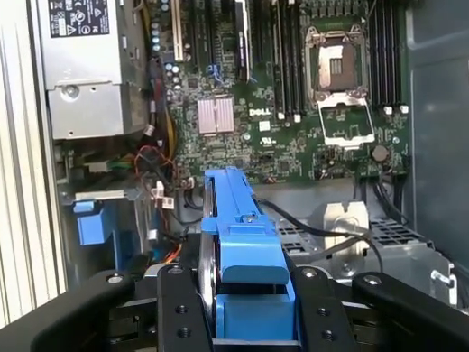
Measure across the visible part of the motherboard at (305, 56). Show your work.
Actual span ≈ 30.7 cm
Opposite edges: (163, 67), (404, 50)
Span in pixels = √((404 − 163)² + (67 − 50)²) = 242 px
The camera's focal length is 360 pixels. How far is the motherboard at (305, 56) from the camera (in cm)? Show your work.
Depth = focal length × actual span ÷ span in pixels = 360 × 30.7 ÷ 242 = 45.7 cm
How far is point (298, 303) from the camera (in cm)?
9.1
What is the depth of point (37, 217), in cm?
49.0
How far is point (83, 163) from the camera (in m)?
0.36
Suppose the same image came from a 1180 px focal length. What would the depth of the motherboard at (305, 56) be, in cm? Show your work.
Depth = focal length × actual span ÷ span in pixels = 1180 × 30.7 ÷ 242 = 149.7 cm
